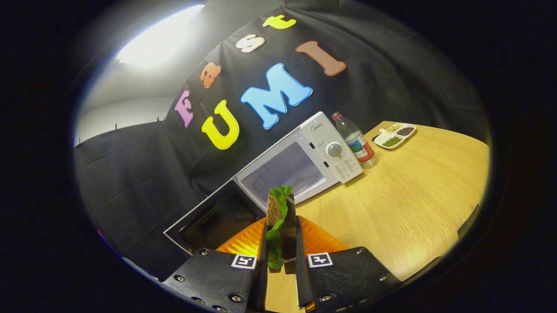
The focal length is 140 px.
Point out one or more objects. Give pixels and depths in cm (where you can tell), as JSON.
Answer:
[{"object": "white divided dish", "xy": [395, 134], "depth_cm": 38.7}, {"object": "food", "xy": [277, 207]}, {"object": "orange ridged plate", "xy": [320, 239], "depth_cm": 9.4}, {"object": "white microwave", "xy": [323, 146], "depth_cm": 36.7}, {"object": "wooden table", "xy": [413, 200]}, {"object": "clear water bottle", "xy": [356, 143]}]

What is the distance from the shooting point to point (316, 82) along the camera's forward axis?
1.954ft

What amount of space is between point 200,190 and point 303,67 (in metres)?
1.286

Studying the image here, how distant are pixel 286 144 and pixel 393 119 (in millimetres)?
622

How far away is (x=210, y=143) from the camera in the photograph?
93.2 cm

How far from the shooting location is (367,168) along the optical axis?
15.34 inches

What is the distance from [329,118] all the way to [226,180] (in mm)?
838

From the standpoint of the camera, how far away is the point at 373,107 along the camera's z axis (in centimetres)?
56.4

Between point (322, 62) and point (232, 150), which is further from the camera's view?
point (232, 150)

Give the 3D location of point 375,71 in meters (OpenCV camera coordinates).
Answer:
(0.485, -0.541, 0.466)

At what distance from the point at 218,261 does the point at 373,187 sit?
36.3 centimetres

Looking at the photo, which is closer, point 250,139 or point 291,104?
point 291,104

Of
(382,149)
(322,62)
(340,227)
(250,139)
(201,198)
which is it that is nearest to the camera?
(340,227)

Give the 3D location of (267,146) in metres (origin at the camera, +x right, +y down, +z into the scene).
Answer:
(-0.084, -0.104, 0.809)

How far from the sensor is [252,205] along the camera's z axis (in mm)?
484

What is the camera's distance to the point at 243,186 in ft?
1.602

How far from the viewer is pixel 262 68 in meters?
0.644

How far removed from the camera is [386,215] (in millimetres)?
198
